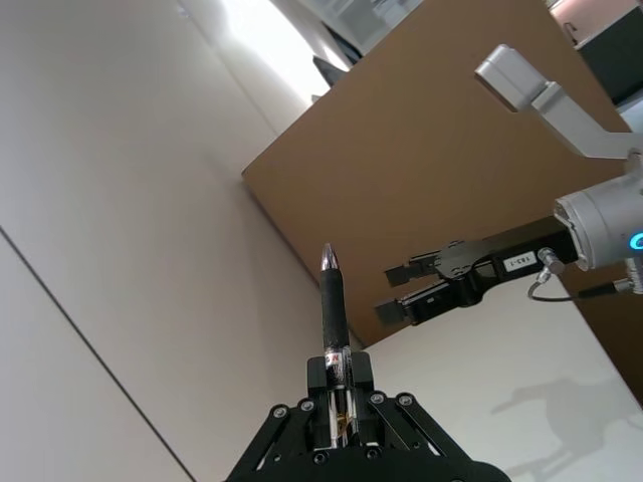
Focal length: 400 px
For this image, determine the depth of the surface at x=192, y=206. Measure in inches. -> 32.8 in
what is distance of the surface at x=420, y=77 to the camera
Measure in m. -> 0.755 m
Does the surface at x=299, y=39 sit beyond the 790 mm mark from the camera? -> yep
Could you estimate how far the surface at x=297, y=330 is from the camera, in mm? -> 872 mm
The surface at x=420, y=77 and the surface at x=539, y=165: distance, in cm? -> 27.3 cm
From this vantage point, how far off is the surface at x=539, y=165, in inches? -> 28.2 in
